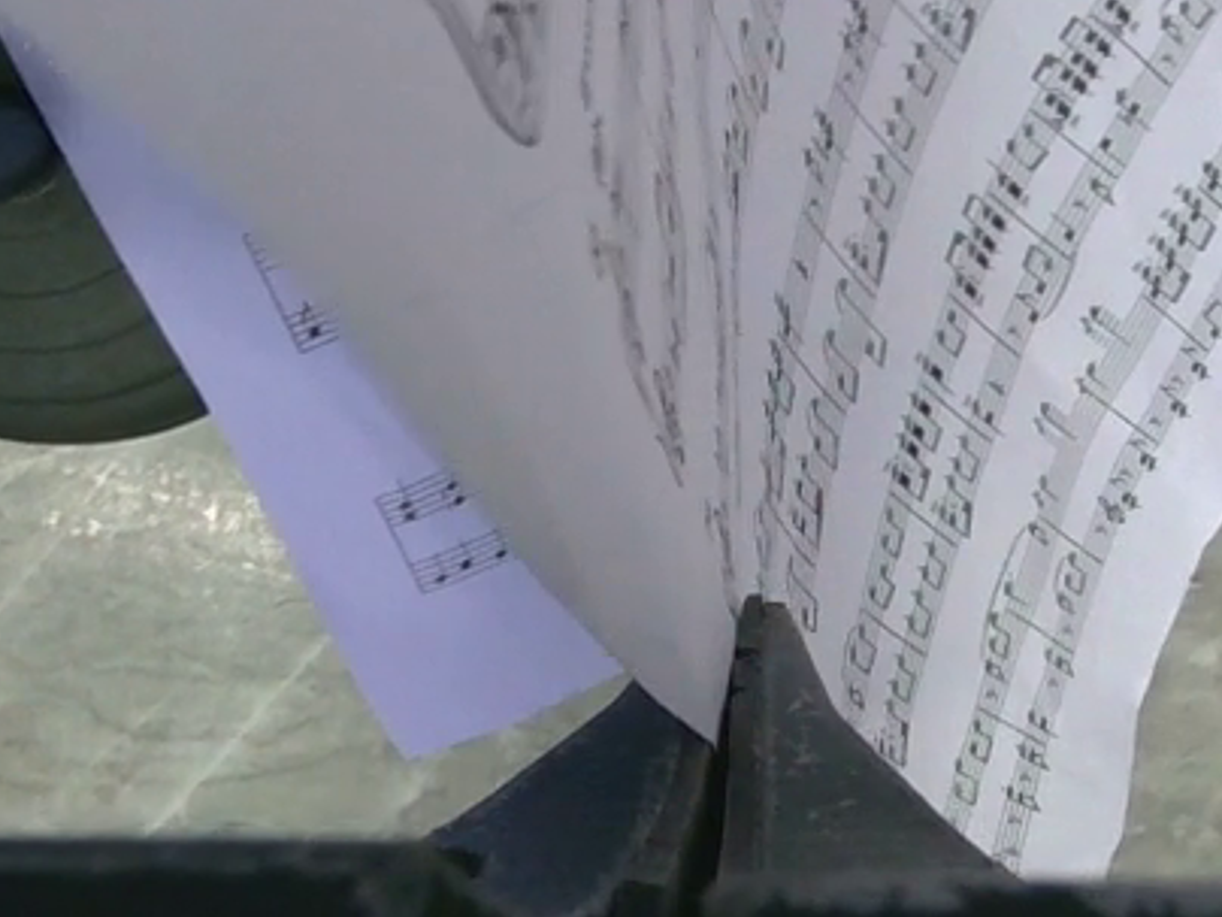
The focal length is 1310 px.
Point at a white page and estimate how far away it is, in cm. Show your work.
Pixel: (464, 652)
Edge pixels: (69, 169), (518, 720)
Size in the image = √((518 - 69)² + (720 - 169)²) = 711 px
Physical size ≈ 13.0 cm
Depth = focal length · physical size / size in the image = 1310 · 13.0 / 711 = 24.0 cm
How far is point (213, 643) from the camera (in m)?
0.26
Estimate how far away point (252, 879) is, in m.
0.03
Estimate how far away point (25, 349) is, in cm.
22.0
